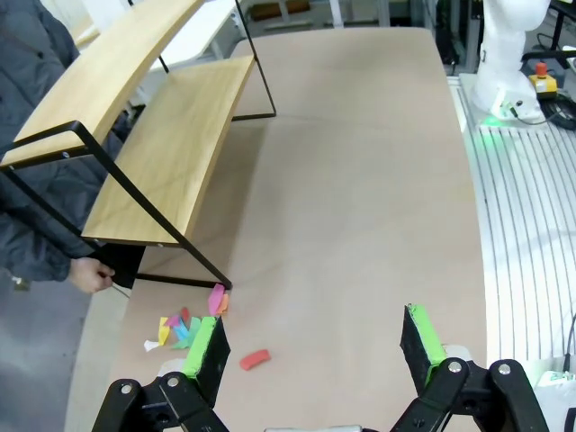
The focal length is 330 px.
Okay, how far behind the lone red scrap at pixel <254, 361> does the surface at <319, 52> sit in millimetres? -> 377 mm.
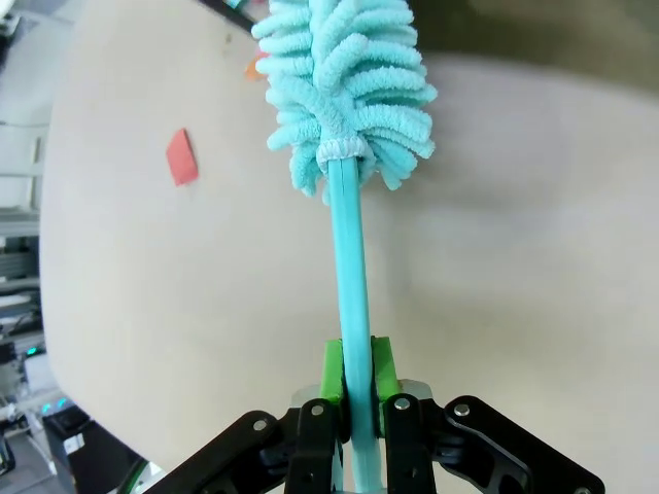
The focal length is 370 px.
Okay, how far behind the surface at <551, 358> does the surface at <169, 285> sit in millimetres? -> 107 mm.
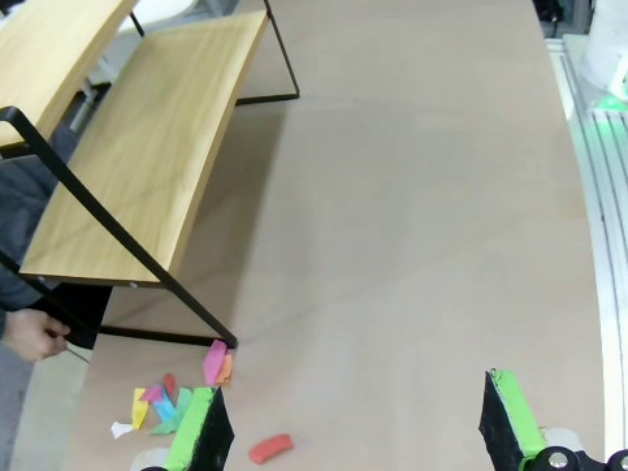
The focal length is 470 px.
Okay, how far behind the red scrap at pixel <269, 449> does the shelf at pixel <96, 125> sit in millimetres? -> 99 mm.
